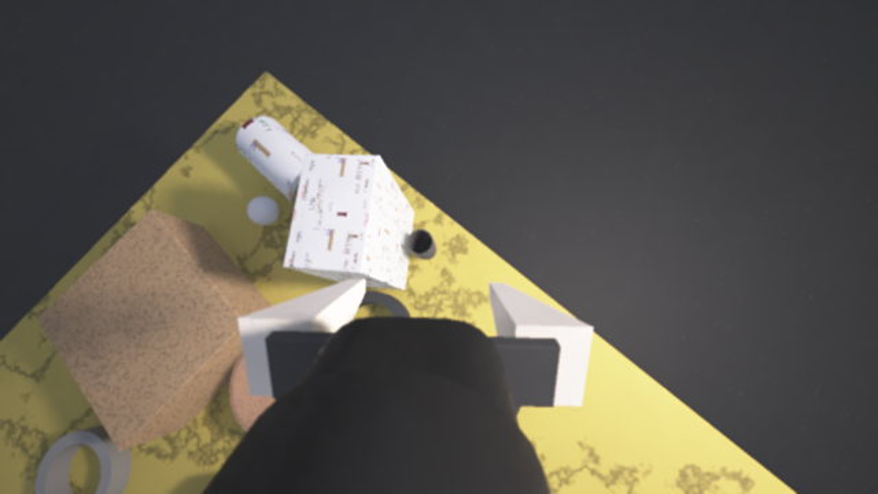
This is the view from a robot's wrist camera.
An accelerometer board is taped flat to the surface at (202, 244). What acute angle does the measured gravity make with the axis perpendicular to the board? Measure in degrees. ~90 degrees.
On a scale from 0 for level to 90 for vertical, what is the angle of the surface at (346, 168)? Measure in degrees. ~0 degrees.
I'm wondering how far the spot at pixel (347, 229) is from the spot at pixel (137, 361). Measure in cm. ~30 cm.
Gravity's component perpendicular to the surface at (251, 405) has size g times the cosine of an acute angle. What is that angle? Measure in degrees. ~53 degrees.
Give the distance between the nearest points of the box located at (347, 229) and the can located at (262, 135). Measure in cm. ~6 cm.
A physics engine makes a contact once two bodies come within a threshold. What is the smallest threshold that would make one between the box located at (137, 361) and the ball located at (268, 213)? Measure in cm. ~6 cm.
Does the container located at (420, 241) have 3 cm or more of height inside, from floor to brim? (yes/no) Yes.
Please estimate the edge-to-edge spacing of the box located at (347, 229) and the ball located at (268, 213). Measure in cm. ~12 cm.
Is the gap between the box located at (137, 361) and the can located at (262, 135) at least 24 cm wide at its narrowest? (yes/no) No.
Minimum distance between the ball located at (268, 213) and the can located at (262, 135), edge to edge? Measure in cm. ~2 cm.
